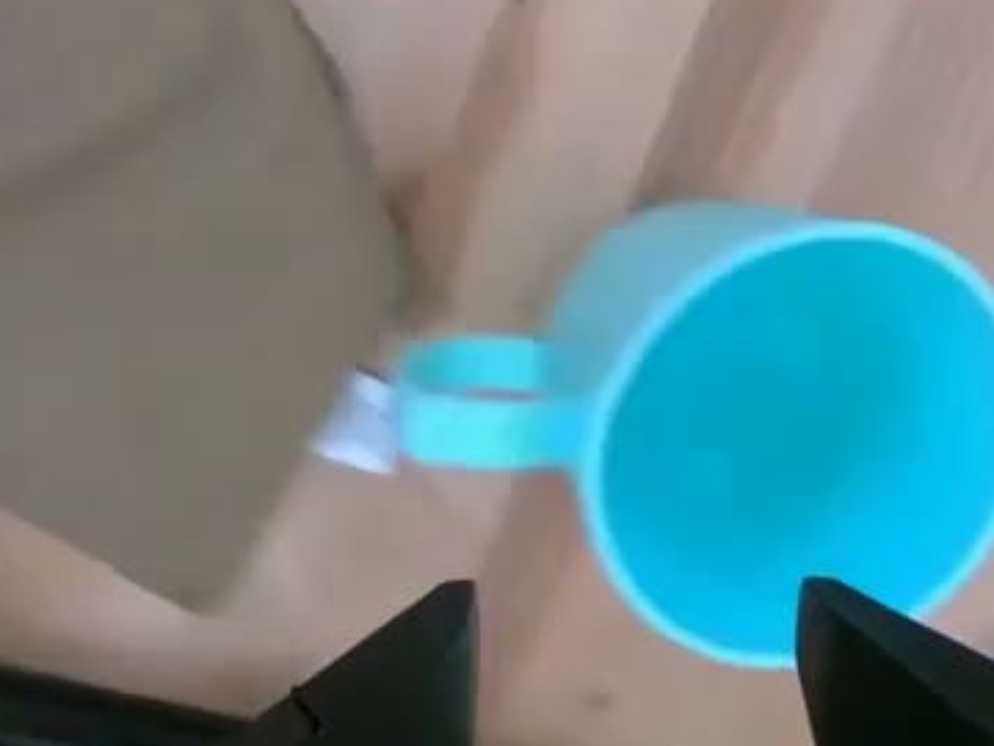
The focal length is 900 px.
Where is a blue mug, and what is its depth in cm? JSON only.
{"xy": [865, 377], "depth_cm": 20.4}
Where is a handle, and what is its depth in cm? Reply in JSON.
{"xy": [473, 429], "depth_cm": 16.1}
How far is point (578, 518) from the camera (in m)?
0.258
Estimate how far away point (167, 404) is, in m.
0.216
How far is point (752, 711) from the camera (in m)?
0.294
